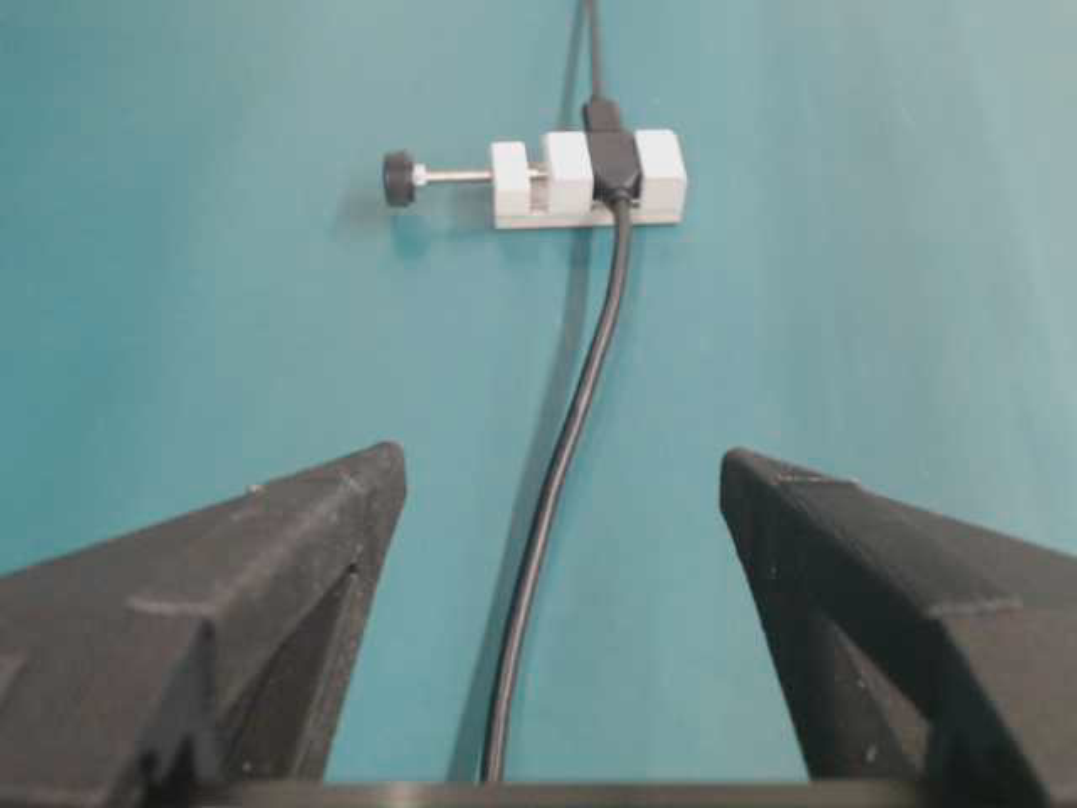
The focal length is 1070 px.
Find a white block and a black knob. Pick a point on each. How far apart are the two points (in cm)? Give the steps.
White block: pixel (569, 177), depth ≈ 34.3 cm
Black knob: pixel (397, 167), depth ≈ 34.6 cm
Gap in the image plane ≈ 5.5 cm
Depth gap = 34.6 - 34.3 = 0.3 cm
Distance = sqrt(gap in the image plane^2 + depth gap^2) = sqrt(5.5^2 + 0.3^2) = 5.5 cm
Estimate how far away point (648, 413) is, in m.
0.316
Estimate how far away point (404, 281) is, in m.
0.342
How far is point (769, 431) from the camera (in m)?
0.318
